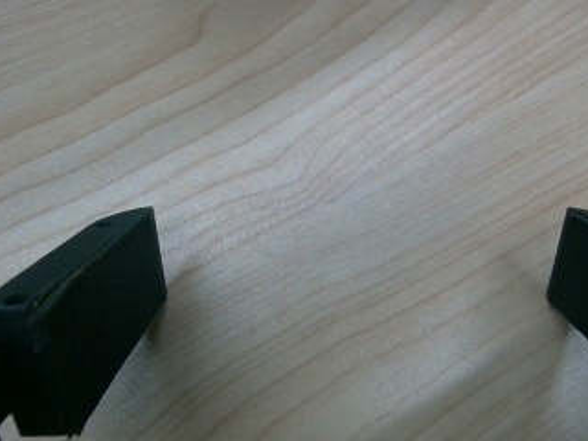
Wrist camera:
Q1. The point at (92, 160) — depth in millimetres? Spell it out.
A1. One hundred fifty-two millimetres.

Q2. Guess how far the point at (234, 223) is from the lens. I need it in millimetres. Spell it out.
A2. One hundred thirty-seven millimetres.

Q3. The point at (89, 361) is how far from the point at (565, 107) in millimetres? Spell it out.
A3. One hundred seventy-nine millimetres.

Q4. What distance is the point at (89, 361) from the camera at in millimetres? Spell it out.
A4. Seventy-two millimetres.

